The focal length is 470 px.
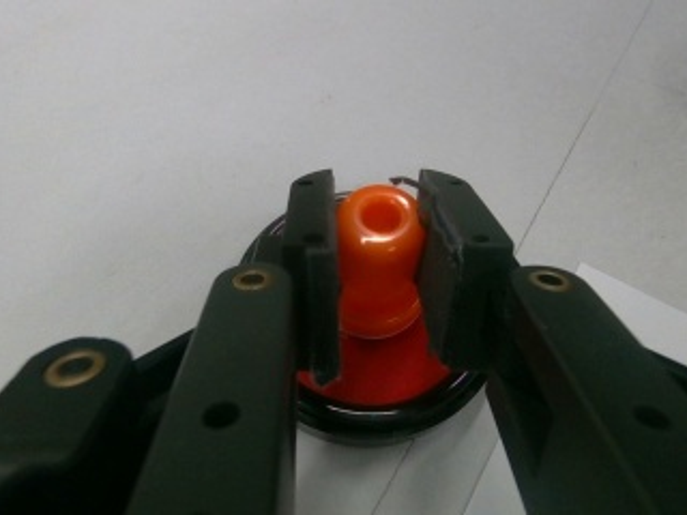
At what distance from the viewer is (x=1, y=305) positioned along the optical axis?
12.6cm

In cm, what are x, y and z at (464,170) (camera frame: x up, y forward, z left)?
(2.9, 15.8, -4.1)

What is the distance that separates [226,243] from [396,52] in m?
0.113

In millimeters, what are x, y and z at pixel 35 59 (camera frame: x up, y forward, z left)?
(79, 185, 123)

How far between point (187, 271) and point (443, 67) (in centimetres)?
12.9

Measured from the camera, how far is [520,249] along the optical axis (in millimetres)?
141

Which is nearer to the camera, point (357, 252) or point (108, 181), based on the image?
point (357, 252)

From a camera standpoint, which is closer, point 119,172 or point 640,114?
point 119,172

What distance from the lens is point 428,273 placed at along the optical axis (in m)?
0.094

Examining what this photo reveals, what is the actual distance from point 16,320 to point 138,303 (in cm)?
3.2

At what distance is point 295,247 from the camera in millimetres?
76

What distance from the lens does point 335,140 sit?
164mm

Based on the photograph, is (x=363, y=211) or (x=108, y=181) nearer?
(x=363, y=211)

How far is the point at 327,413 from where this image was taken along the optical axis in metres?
0.101

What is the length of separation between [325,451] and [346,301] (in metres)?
0.036

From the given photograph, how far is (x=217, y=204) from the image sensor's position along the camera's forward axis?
5.80 inches

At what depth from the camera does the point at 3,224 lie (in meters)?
0.141

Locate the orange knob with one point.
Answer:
(378, 230)
